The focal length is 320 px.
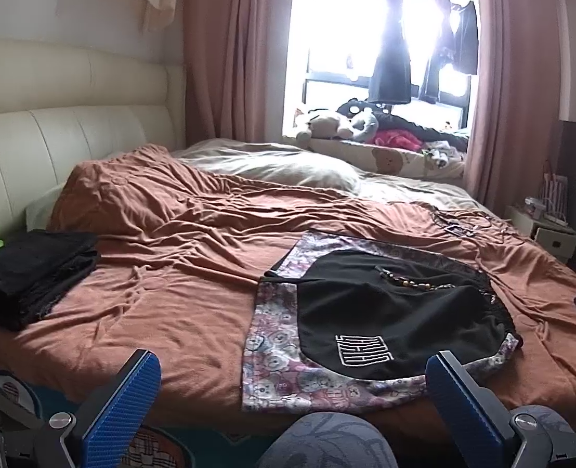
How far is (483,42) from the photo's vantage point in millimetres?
1492

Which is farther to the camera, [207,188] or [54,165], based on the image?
[207,188]

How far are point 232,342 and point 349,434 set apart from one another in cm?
22.7

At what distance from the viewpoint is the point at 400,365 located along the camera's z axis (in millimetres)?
384

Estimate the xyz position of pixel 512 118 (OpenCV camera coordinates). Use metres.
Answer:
(1.391, -0.751, 1.533)

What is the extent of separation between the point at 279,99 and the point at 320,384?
166.2 cm

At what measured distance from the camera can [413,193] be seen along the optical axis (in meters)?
1.47

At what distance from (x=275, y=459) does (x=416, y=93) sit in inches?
97.76

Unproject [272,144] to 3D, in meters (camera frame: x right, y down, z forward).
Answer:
(-0.087, -0.498, 1.720)

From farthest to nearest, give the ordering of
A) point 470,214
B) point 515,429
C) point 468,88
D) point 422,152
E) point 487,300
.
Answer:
point 468,88 → point 422,152 → point 470,214 → point 487,300 → point 515,429

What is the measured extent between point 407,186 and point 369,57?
1223mm

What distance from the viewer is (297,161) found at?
1453mm

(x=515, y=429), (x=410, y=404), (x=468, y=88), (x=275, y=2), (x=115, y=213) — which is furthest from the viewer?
(x=468, y=88)

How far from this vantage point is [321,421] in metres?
0.30

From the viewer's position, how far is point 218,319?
0.51 meters

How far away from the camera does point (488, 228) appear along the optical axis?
41.31 inches

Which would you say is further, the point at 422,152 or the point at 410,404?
the point at 422,152

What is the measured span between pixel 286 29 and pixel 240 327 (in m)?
1.70

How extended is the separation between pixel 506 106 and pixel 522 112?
0.450 ft

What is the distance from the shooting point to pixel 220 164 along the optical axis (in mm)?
1380

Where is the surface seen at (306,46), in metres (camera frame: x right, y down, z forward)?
(0.128, -1.340, 1.983)

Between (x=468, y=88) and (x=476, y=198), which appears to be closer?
(x=476, y=198)

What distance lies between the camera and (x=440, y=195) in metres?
1.47
